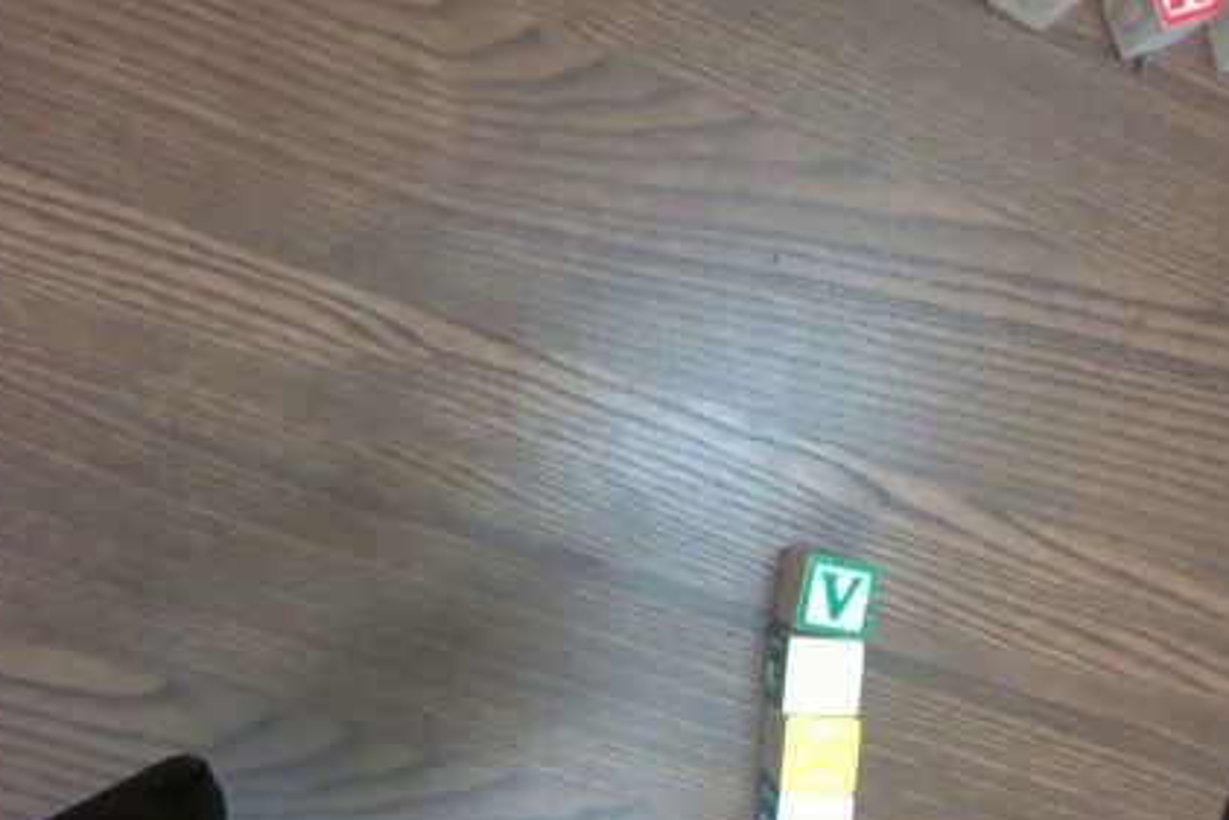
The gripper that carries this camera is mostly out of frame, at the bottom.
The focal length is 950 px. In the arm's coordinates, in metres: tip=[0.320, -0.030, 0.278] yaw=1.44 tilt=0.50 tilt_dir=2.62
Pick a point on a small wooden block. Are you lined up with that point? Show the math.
Small wooden block: at (815, 663)
Going straight down, the gripper lands at: (556, 567)
Gap right in the picture ≈ 0.097 m
Gap up in the picture ≈ -0.035 m
Picture right, in the arm's axes = (cos(yaw), sin(yaw)) = (cos(1.44), sin(1.44)) = (0.130, 0.991)
Picture up, in the arm's axes = (-sin(yaw), cos(yaw)) = (-0.991, 0.130)
Move = gap right × picture right + gap up × picture up = 0.097 × (0.130, 0.991) + (-0.035) × (-0.991, 0.130) = (0.047, 0.092) m
Target = tip + move = (0.320, -0.030) + (0.047, 0.092) = (0.367, 0.062) m
Length of the move = √(0.047² + 0.092²) = 0.103 m
Lined up (within 0.02 m)? 0.103 ≥ 0.02, so no
